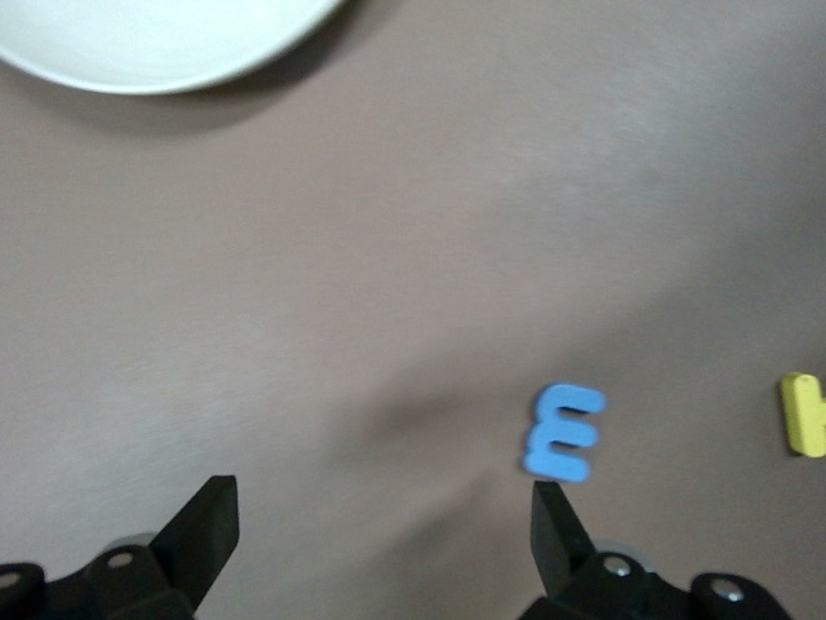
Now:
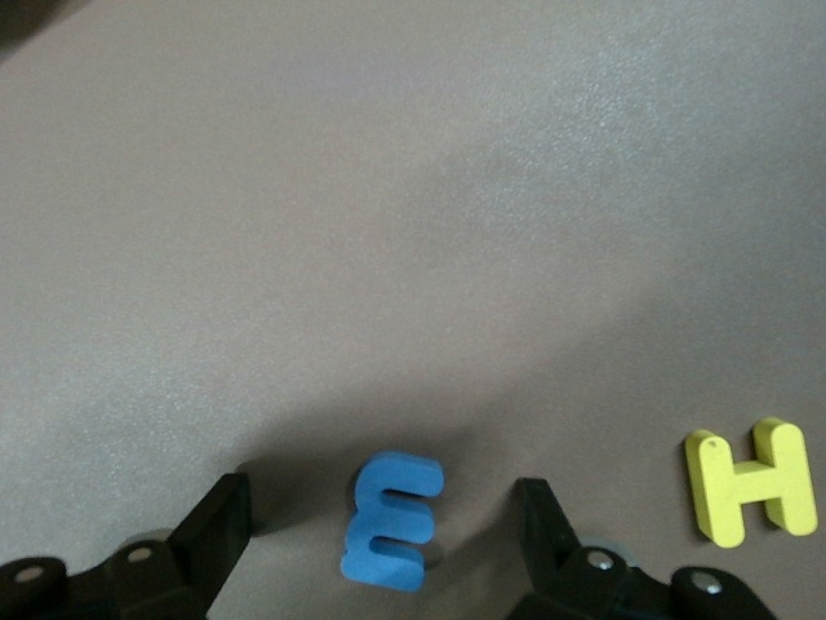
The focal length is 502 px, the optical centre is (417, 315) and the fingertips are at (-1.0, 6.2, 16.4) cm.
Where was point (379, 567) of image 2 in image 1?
[553, 464]
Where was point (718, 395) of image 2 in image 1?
[806, 346]
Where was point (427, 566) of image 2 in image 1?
[591, 462]
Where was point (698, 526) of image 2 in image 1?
[790, 444]
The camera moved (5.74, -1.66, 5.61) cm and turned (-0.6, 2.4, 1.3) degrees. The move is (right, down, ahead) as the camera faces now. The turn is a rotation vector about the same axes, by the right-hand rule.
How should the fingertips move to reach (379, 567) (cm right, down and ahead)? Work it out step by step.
In image 1: (553, 464)
Lens distortion: small
With the camera's turn undone = (553, 464) rotated by (0.6, -2.4, -1.3) degrees = (534, 454)
Disparity in x = 534 - 379 = 155 px
Pixels from centre = 534 - 417 = 117 px
Depth = (focal length * move right - pixels from centre * move ahead) / disparity = (502 * 5.74 - 117 * 5.61) / 155 = (2881.48 - 656.37) / 155 = 2225.11 / 155 = 14.4 cm
Right of the camera = (x - centre x) * depth / focal length = (379 - 417) * 14.4 / 502 = -1.1 cm
Down from the camera = (y - centre y) * depth / focal length = (567 - 315) * 14.4 / 502 = 7.2 cm
From the fingertips = (right, down, depth) - fingertips = (-1.1, 7.2, 14.4) - (-1.0, 6.2, 16.4) = (-0.1, 1.0, -2.0) cm
Would closing now pinch that exact spot? yes
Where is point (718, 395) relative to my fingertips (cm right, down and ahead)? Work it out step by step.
In image 1: (806, 346)
Lens distortion: small
With the camera's turn undone = (806, 346) rotated by (0.6, -2.4, -1.3) degrees = (774, 332)
Disparity in y = 332 - 395 = -63 px
Pixels from centre = 332 - 315 = 17 px
Depth = (focal length * move down - pixels from centre * move ahead) / disparity = (502 * (-1.66) - 17 * 5.61) / (-63) = (-833.32 - 95.37) / (-63) = -928.69 / (-63) = 14.7 cm
Right of the camera = (x - centre x) * depth / focal length = (718 - 417) * 14.7 / 502 = 8.8 cm
Down from the camera = (y - centre y) * depth / focal length = (395 - 315) * 14.7 / 502 = 2.3 cm
From the fingertips = (right, down, depth) - fingertips = (8.8, 2.3, 14.7) - (-1.0, 6.2, 16.4) = (9.8, -3.9, -1.7) cm
Would closing now pinch that exact spot? no
